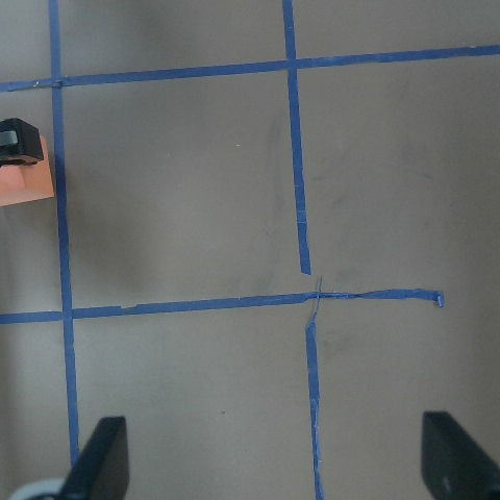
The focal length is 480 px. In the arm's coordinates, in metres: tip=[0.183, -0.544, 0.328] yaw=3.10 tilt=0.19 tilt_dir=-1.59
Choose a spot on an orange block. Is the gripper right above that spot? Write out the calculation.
Orange block: pixel (11, 184)
Going straight down, the gripper lands at: (253, 338)
Error right in the picture ≈ -0.211 m
Error up in the picture ≈ 0.145 m
Picture right, in the arm's axes = (cos(yaw), sin(yaw)) = (cos(3.10), sin(3.10)) = (-0.999, 0.042)
Picture up, in the arm's axes = (-sin(yaw), cos(yaw)) = (-0.042, -0.999)
Move = error right * picture right + error up * picture up = -0.211 * (-0.999, 0.042) + 0.145 * (-0.042, -0.999) = (0.205, -0.154) m
Target = tip + move = (0.183, -0.544) + (0.205, -0.154) = (0.388, -0.698) m
Length of the move = sqrt(0.205^2 + (-0.154)^2) = 0.256 m
Lined up (within 0.02 m)? 0.256 >= 0.02, so no
